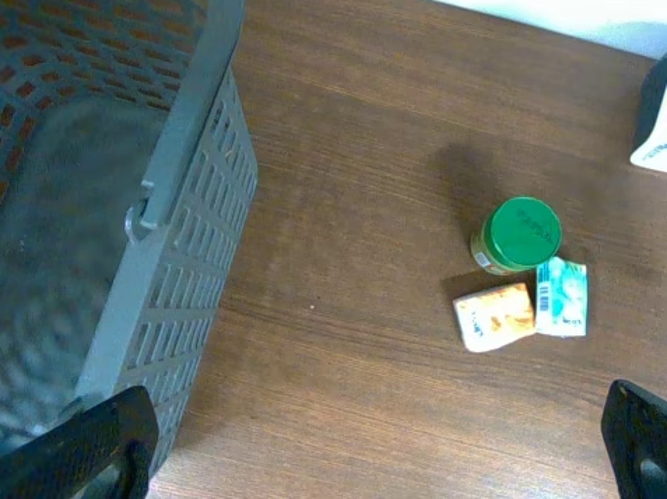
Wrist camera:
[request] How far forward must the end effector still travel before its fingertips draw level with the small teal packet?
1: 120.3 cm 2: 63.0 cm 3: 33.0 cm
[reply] 3
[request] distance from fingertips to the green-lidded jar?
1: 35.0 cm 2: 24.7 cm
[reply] 1
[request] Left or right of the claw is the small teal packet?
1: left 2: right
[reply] 2
